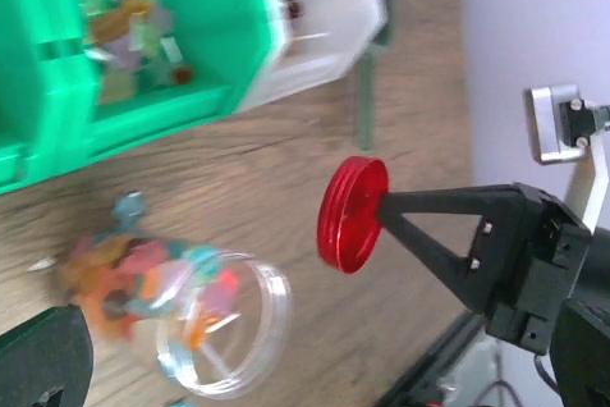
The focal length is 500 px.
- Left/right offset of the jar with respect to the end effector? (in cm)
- Estimate: 6 cm left.
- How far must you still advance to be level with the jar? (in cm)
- About 12 cm, forward only.
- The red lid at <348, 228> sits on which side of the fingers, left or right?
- From what I can see, right.
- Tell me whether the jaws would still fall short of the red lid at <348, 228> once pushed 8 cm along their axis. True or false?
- true
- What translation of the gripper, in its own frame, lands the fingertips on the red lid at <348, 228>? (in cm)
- You'd move 2 cm right, 8 cm down and 15 cm forward.
